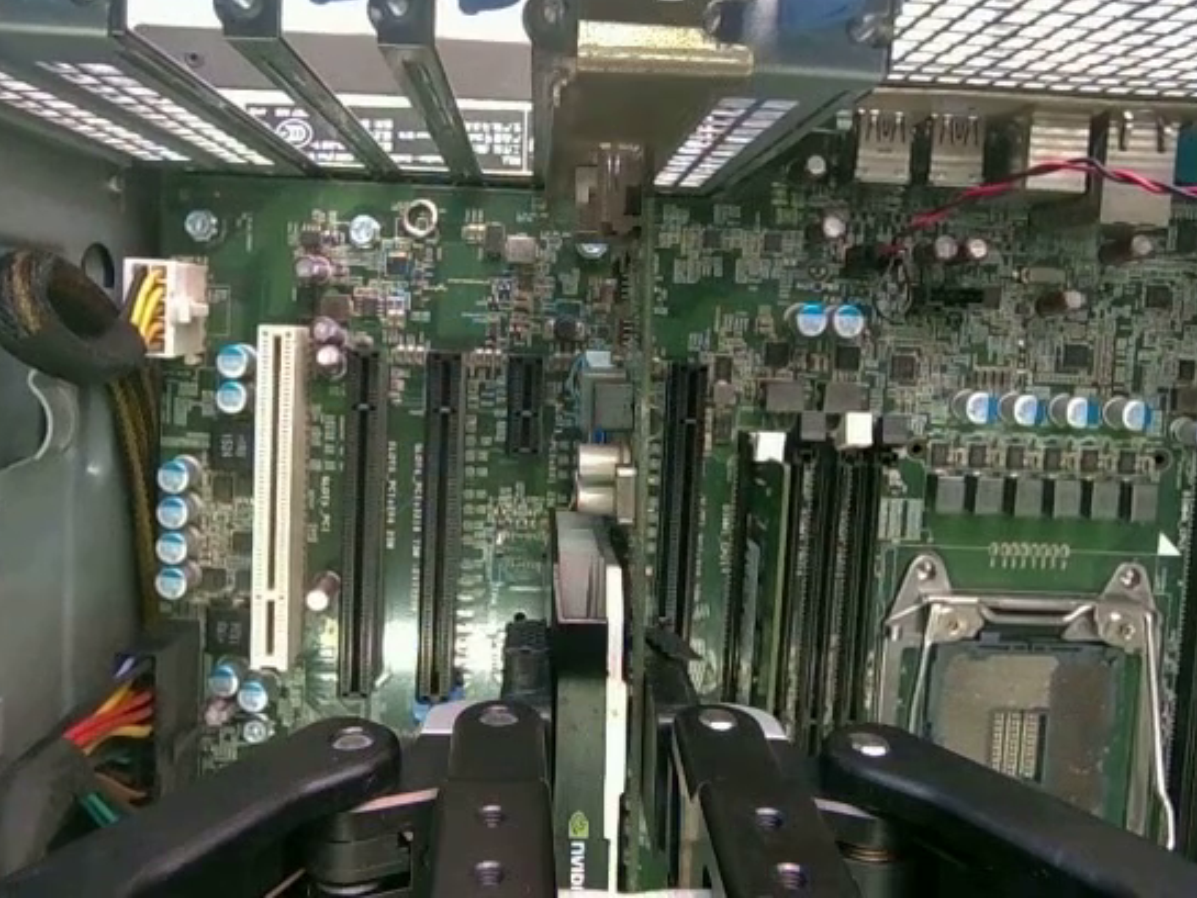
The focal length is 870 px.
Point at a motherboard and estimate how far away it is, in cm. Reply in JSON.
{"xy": [888, 446], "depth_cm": 21.0}
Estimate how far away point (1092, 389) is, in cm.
22.7
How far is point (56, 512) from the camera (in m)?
0.19
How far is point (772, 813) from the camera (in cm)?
8.4
